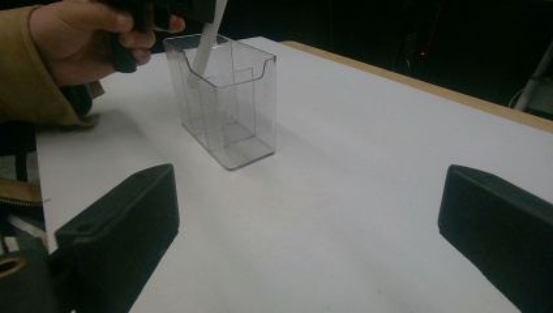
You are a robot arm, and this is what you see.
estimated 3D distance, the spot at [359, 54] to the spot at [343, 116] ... 1611 mm
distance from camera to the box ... 250 mm
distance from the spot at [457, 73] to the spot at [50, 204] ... 2108 mm
